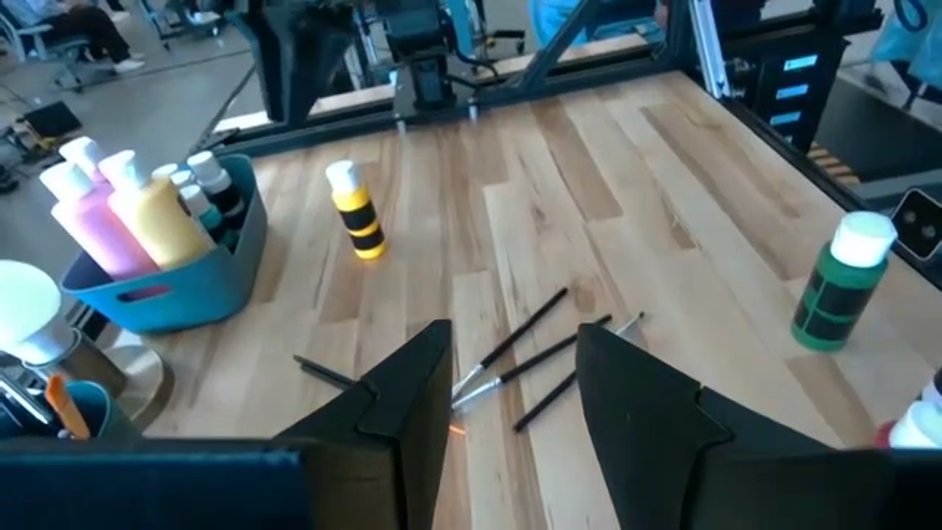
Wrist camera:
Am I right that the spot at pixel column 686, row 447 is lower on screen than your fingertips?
yes

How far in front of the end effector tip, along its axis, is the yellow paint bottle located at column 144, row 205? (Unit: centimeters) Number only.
27.8

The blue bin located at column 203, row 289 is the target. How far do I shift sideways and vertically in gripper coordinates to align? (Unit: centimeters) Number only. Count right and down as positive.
(-25.5, 10.8)

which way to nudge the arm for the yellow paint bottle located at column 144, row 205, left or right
left

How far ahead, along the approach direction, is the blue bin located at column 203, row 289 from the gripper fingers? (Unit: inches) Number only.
11.7

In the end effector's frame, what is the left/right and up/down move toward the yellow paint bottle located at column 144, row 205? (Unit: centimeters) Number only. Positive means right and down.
(-27.7, 2.7)

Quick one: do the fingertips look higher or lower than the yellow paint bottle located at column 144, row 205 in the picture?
lower

